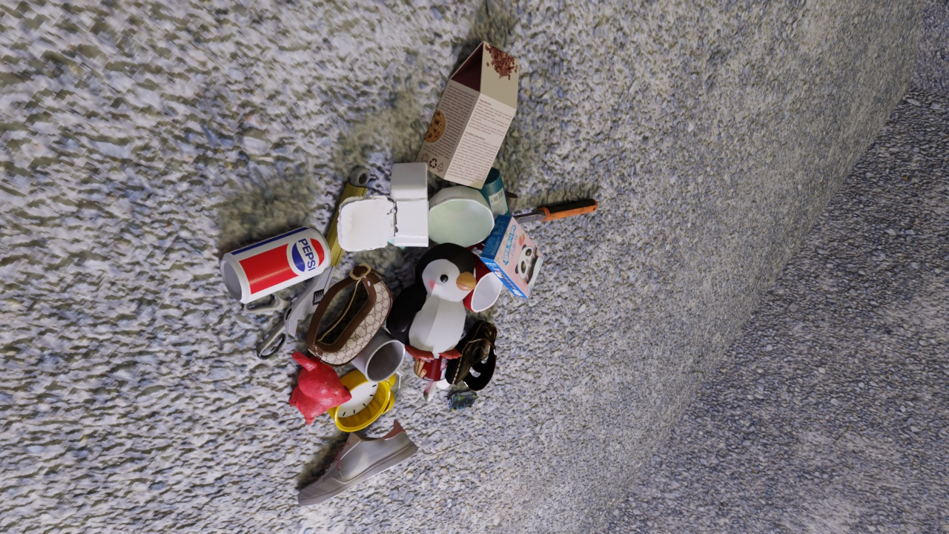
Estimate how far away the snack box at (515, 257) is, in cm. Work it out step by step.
Endpoints: (499, 215), (527, 298)
Actual size ≈ 15.3 cm
Apparent size = √((527 − 499)² + (298 − 215)²) = 88 px
Focal length ≈ 680 px
Distance = focal length × actual size / apparent size = 680 × 15.3 / 88 = 118.2 cm
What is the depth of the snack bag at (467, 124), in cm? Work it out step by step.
Endpoints: (502, 50), (445, 179)
Actual size ≈ 21.9 cm
Apparent size = √((502 − 445)² + (179 − 50)²) = 141 px
Distance = focal length × actual size / apparent size = 680 × 21.9 / 141 = 105.6 cm
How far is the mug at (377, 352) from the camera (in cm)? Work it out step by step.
Endpoints: (399, 341), (366, 379)
Actual size ≈ 8.6 cm
Apparent size = √((399 − 366)² + (379 − 341)²) = 50 px
Distance = focal length × actual size / apparent size = 680 × 8.6 / 50 = 117.0 cm
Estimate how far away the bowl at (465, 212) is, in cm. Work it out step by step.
Endpoints: (428, 217), (494, 217)
Actual size ≈ 11.0 cm
Apparent size = 494 − 428 = 66 px
Distance = focal length × actual size / apparent size = 680 × 11.0 / 66 = 113.3 cm
